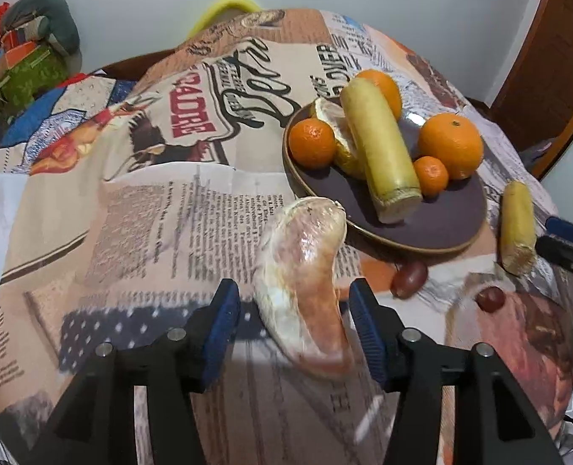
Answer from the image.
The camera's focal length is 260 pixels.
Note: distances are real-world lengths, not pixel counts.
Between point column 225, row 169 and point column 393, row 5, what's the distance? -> 160 centimeters
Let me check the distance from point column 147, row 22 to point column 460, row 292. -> 155 centimeters
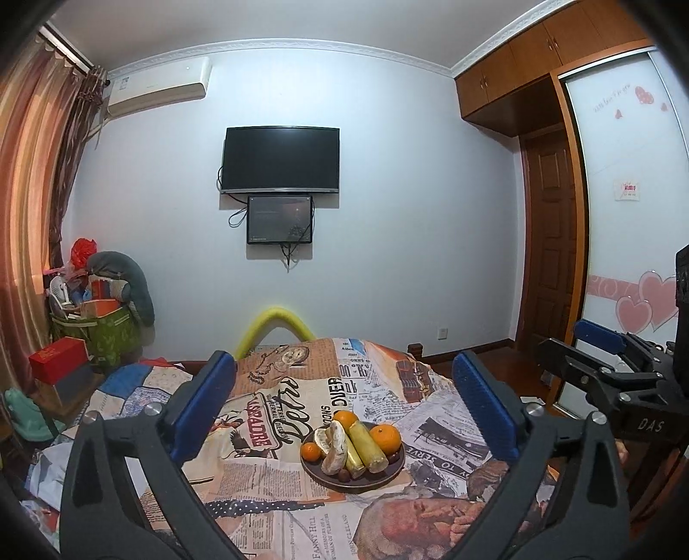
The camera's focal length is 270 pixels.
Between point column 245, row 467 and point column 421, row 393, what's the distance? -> 50 centimeters
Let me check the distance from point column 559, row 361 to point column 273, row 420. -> 58 centimeters
